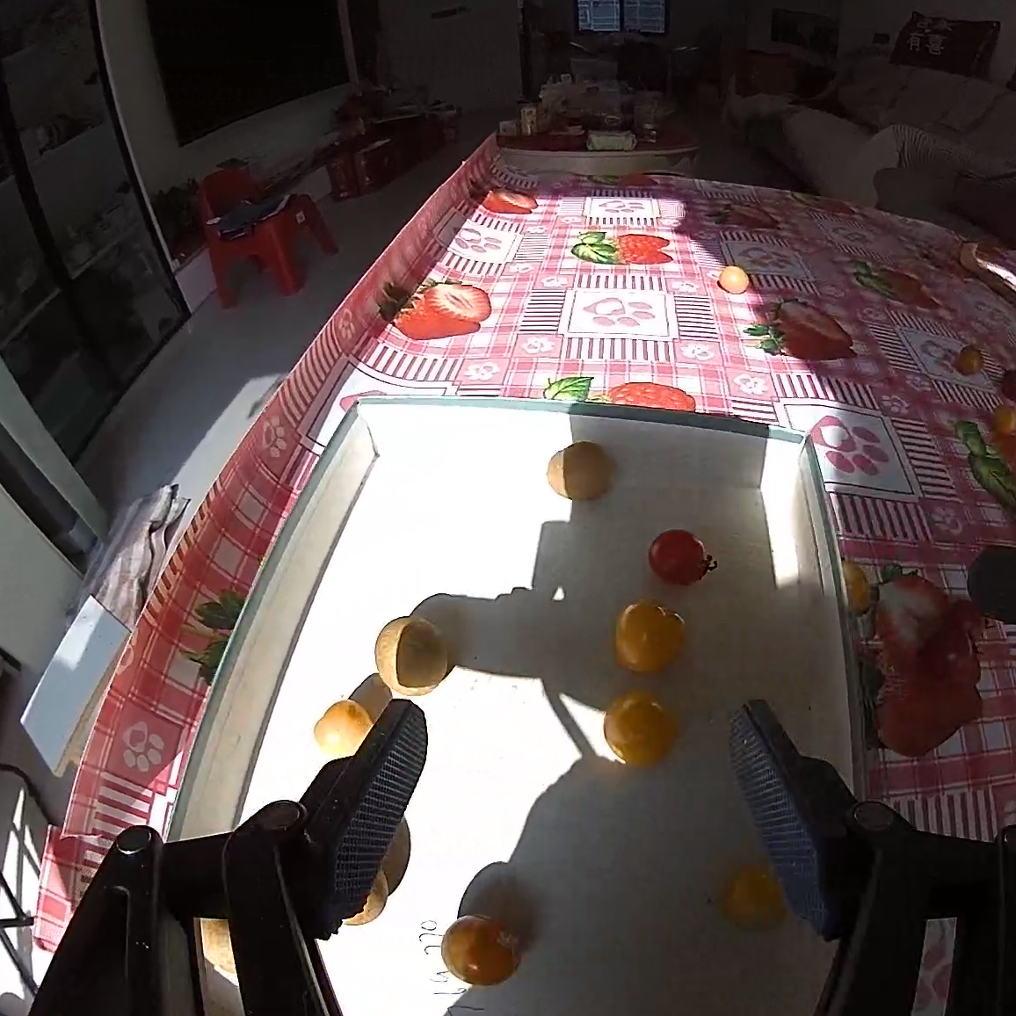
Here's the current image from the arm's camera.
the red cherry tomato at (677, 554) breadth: 0.022 m
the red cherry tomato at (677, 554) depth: 0.197 m
